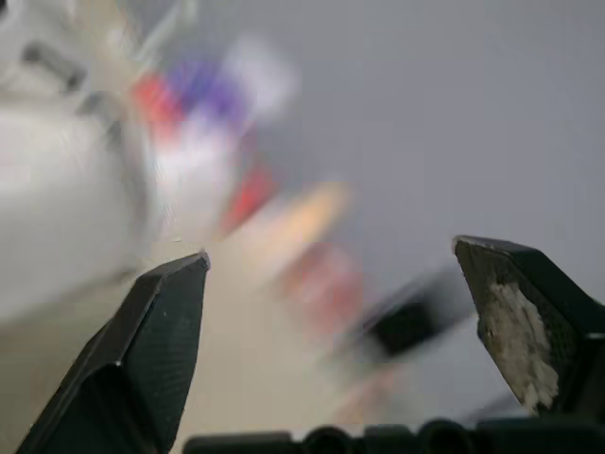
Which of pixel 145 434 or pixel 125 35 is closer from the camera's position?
pixel 145 434

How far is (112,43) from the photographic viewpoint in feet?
1.33

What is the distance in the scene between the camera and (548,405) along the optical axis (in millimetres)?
66

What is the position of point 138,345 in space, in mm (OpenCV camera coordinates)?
(-29, 20, 63)

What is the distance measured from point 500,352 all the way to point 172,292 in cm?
7.2

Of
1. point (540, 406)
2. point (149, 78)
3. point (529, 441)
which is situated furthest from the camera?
point (149, 78)

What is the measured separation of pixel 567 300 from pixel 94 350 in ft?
0.27

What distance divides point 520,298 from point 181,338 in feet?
0.23

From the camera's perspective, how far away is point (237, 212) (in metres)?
0.45

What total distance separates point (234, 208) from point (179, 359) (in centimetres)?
37.7

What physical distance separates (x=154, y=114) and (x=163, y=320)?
1.244 feet

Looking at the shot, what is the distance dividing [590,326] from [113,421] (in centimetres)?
8.0

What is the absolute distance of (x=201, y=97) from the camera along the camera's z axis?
1.543 ft

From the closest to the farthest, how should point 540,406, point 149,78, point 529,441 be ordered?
point 529,441 < point 540,406 < point 149,78

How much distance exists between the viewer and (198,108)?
47.2cm

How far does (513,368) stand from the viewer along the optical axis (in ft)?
0.25

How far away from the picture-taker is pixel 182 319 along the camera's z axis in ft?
0.27

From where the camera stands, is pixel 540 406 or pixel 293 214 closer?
pixel 540 406

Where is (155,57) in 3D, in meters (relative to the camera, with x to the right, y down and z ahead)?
(-0.198, -0.227, 0.485)

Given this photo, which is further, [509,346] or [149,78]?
[149,78]

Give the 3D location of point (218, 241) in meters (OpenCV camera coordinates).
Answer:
(-0.088, 0.013, 0.378)

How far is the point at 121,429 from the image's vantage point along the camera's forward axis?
6.3 centimetres

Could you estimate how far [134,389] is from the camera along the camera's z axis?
62 millimetres
